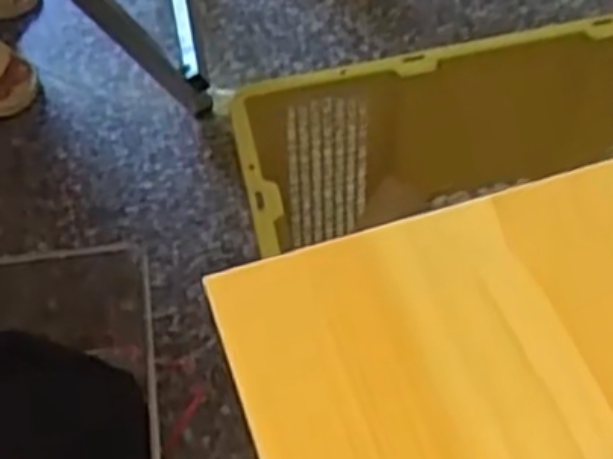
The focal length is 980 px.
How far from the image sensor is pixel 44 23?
1.139 metres

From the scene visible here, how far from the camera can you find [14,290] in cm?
98.0

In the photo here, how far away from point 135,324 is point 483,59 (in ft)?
1.376

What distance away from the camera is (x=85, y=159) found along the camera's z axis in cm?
104.5

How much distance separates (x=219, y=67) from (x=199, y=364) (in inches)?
14.58

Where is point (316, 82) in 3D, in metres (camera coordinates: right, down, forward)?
(0.007, -0.117, 0.772)

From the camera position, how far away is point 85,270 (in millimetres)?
987

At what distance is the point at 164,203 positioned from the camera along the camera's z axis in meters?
1.018

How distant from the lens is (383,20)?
3.705ft

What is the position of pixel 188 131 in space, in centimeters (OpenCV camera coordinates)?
(-12.9, -10.8, 105.8)

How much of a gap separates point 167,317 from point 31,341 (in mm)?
131

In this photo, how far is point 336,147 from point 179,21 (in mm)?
358

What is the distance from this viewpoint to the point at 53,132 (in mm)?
1056

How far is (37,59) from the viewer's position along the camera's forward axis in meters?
1.098

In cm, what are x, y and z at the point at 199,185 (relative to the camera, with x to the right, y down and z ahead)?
(-11.3, -4.7, 102.3)

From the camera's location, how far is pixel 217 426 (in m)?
0.886

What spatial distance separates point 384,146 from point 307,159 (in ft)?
0.214
